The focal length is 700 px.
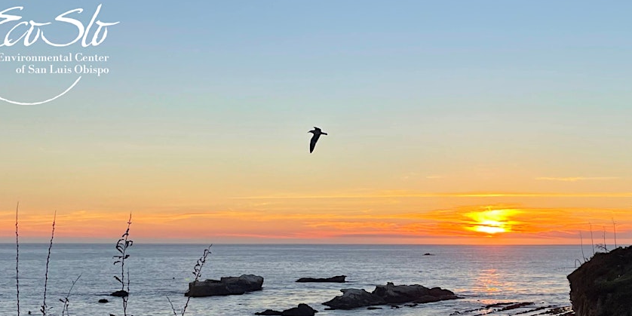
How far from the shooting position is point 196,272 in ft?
20.6

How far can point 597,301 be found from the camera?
36144 millimetres

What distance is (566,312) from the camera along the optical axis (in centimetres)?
7894

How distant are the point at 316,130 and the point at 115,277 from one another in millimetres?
11950

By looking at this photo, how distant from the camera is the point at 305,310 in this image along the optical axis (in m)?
80.0

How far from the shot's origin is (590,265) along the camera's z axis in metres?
47.1

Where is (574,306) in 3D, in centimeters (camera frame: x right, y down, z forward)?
(1790, 1029, 4816)

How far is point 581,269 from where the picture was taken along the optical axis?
4831 cm

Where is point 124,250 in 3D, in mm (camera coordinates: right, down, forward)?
(-1547, 748, 5726)

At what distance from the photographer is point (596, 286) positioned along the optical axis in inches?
1472

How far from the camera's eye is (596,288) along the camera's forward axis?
37.2 meters

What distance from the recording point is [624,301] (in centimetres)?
3364

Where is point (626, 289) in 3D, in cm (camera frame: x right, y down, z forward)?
(1528, 650, 3416)

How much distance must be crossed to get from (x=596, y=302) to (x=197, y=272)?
34836 mm
